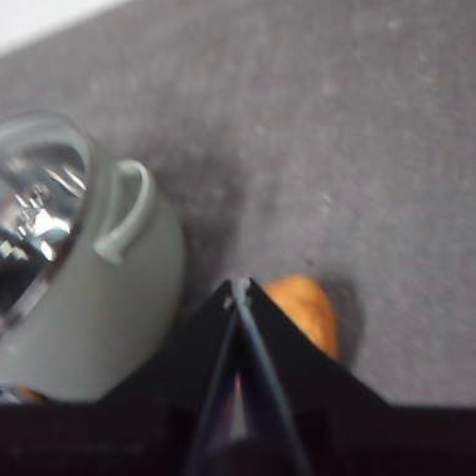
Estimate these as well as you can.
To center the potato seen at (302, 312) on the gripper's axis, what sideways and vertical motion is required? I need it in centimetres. 3.9 cm to the right, 12.3 cm down
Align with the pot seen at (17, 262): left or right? Left
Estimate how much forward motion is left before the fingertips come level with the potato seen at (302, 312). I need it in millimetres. 175 mm
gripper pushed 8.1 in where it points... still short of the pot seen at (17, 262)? Yes
